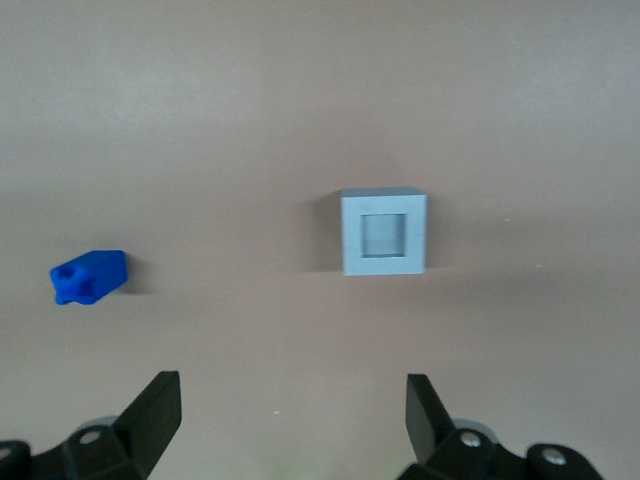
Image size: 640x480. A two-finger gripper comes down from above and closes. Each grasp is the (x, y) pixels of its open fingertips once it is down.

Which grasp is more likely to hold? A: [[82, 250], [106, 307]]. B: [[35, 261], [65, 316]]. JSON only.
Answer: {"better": "A", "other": "misses"}

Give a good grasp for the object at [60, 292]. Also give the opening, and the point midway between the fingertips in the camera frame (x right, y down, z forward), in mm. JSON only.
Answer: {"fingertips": [[59, 259], [108, 300]], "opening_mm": 76, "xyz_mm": [-294, 49, 467]}

